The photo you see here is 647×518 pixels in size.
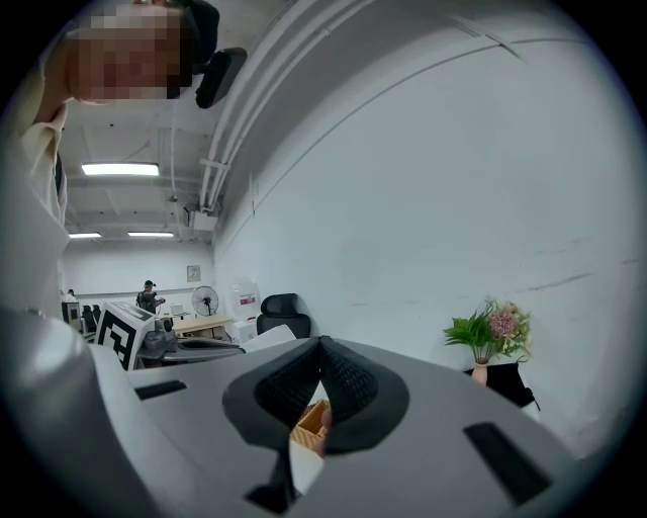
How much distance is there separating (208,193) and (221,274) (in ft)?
6.205

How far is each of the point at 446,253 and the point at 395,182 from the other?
0.363 meters

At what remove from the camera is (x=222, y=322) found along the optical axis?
2204 millimetres

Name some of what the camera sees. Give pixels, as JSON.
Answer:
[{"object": "box", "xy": [309, 417]}]

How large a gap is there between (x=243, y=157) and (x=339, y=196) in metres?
2.444

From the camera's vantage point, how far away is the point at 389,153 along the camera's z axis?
59.2cm

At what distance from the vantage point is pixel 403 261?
0.577 m

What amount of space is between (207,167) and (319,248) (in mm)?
1864

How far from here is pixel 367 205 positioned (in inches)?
27.20

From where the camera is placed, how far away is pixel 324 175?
894 mm

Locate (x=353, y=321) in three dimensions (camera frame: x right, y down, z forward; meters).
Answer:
(0.156, 0.302, 0.747)

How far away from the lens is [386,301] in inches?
24.66

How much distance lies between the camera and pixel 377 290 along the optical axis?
659 mm

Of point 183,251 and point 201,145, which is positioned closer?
point 201,145

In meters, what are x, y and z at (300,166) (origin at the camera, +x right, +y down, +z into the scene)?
(-0.172, -0.746, 1.065)

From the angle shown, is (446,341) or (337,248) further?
(337,248)

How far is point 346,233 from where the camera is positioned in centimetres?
78.1

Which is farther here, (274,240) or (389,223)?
(274,240)
